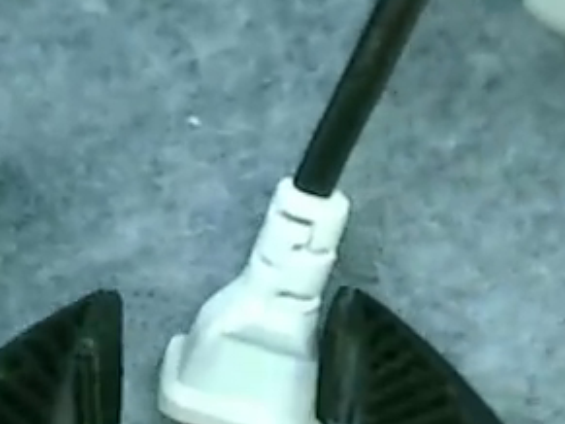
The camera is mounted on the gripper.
what is the distance from camera to the point at (189, 333) minus the distance to the point at (402, 368)
I need it in m. about 0.022 meters
what is distance of the point at (131, 331) to the camera
I need it in m. about 0.136 meters
If I'm looking through this camera, how far away is the point at (280, 316) (m)? about 0.128 meters
Give the depth of the point at (313, 294) relative to the camera. I need it in m. about 0.128 meters
